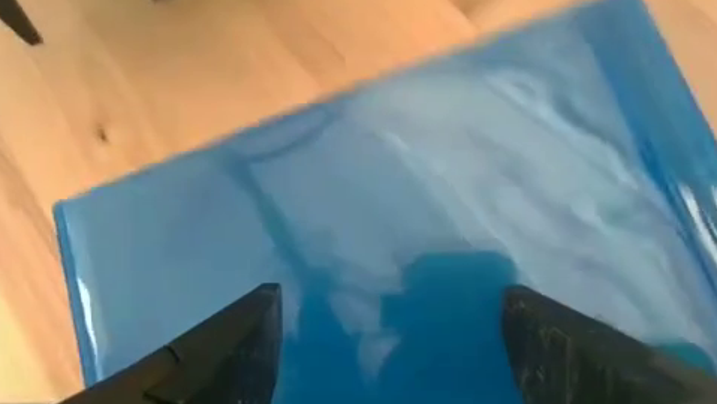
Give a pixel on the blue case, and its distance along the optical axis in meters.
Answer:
(370,282), 0.135 meters

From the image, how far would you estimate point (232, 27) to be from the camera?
0.162m

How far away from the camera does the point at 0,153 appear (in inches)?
6.62

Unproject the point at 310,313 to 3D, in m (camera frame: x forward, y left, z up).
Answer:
(0.137, 0.014, -0.032)

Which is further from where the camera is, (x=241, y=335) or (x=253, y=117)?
(x=253, y=117)

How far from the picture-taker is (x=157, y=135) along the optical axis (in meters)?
0.158

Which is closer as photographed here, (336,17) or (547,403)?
(547,403)

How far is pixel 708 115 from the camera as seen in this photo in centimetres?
12.8

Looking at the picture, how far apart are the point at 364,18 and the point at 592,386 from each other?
0.121 metres

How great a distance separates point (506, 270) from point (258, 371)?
74mm

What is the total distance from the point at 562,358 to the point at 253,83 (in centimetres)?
11.9

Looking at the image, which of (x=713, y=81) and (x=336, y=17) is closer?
(x=713, y=81)

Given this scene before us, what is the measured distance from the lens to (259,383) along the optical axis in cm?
8.3

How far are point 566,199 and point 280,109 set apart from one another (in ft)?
0.285

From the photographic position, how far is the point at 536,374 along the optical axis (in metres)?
0.093

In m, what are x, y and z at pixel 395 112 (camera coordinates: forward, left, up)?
(0.145, -0.011, 0.026)

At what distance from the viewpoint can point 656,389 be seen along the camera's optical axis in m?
0.060

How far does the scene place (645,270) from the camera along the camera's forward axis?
12.1 cm
